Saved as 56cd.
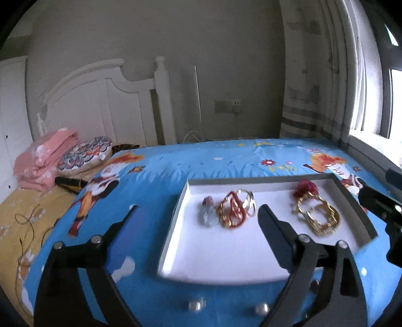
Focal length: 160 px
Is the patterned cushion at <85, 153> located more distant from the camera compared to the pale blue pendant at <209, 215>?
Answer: Yes
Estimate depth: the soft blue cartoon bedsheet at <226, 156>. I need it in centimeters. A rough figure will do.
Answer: 41 centimeters
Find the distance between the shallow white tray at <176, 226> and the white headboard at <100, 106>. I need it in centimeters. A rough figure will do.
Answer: 107 centimeters
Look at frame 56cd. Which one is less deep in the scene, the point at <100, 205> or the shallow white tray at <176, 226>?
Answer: The shallow white tray at <176, 226>
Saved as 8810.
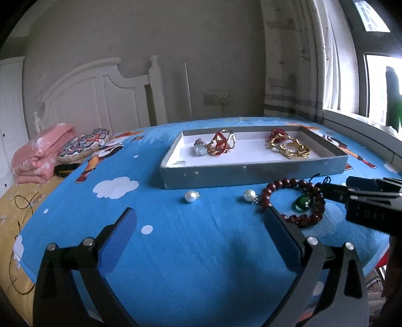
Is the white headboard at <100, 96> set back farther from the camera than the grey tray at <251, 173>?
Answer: Yes
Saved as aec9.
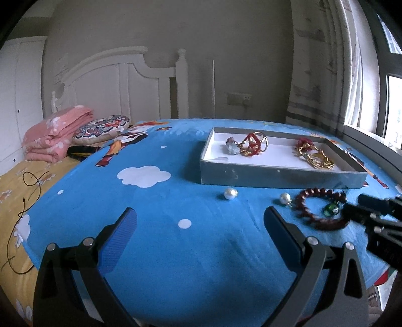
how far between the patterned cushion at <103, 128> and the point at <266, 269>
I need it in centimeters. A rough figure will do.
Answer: 85 centimeters
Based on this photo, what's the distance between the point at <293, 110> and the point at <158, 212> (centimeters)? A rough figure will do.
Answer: 85 centimeters
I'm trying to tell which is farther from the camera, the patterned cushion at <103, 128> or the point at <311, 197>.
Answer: The patterned cushion at <103, 128>
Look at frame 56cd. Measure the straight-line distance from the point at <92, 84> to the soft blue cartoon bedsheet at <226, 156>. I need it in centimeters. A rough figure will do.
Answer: 107 centimeters
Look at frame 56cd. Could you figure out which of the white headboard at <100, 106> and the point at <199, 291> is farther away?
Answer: The white headboard at <100, 106>
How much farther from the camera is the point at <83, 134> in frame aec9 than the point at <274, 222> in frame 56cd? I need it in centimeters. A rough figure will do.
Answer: 54 centimeters
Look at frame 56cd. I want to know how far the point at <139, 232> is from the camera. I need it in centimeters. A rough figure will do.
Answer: 21 centimeters
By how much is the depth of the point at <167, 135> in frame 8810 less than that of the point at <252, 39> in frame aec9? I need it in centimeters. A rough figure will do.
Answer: 31 centimeters
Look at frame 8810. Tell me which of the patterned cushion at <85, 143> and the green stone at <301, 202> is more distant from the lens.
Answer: The patterned cushion
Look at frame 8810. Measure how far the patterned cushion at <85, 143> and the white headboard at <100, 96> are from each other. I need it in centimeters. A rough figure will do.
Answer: 50 centimeters
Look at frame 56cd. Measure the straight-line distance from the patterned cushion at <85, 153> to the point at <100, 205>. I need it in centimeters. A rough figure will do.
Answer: 53 centimeters
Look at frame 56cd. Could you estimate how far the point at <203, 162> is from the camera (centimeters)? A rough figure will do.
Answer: 39 centimeters
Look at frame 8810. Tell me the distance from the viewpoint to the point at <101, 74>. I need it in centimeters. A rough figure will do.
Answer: 82 centimeters
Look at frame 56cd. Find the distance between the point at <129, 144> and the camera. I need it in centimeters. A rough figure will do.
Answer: 90 centimeters
